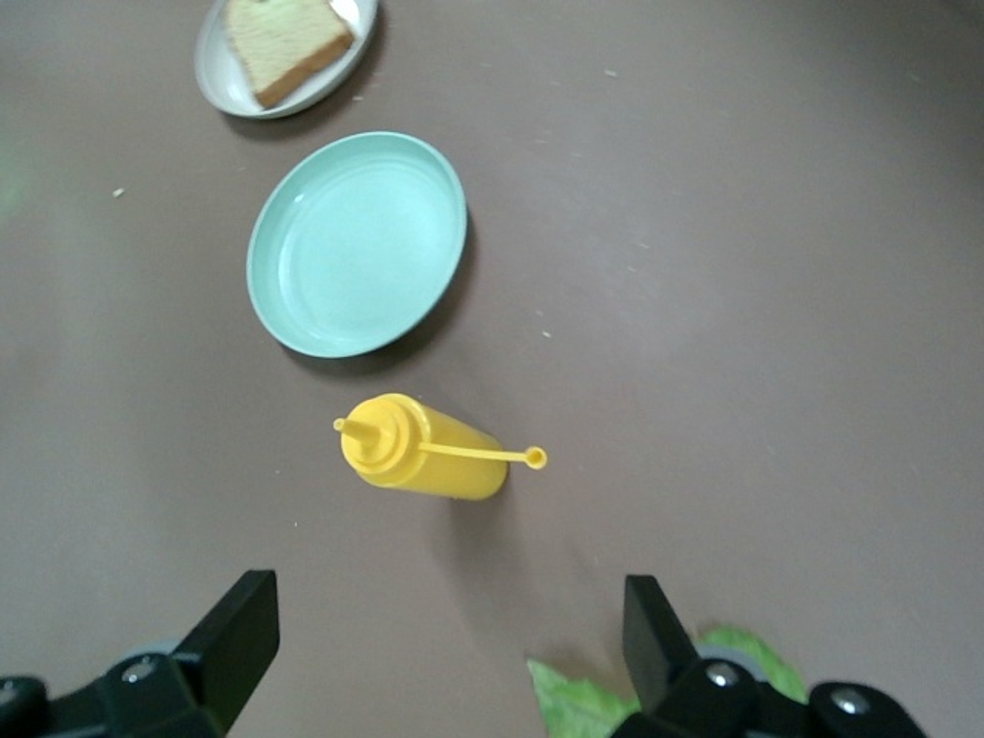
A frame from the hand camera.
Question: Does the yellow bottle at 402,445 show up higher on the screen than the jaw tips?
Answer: Yes.

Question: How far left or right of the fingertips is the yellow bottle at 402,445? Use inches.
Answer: 1.3 inches to the left, roughly.

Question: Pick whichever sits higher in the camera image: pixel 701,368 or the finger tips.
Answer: In the camera image, pixel 701,368 appears higher than the finger tips.

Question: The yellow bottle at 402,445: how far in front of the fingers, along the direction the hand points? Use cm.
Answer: About 12.2 centimetres, forward only.

